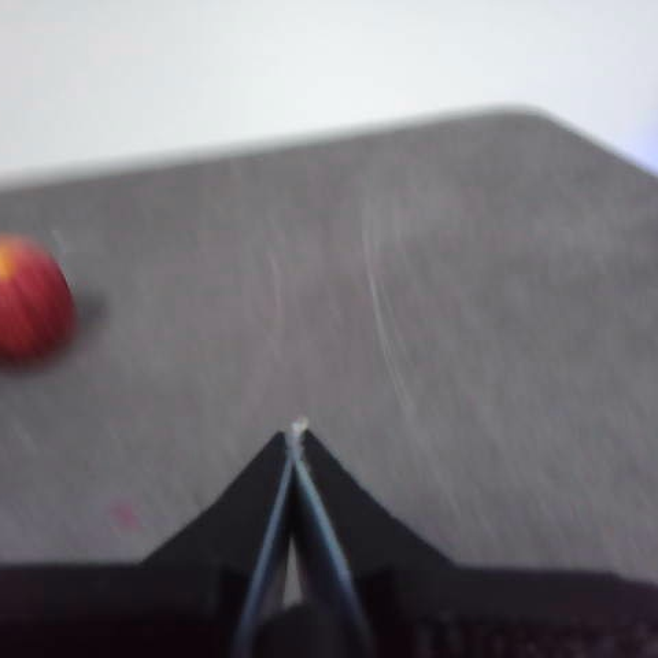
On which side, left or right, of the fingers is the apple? My answer: left.
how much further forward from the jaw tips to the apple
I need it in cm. Approx. 24.1 centimeters.
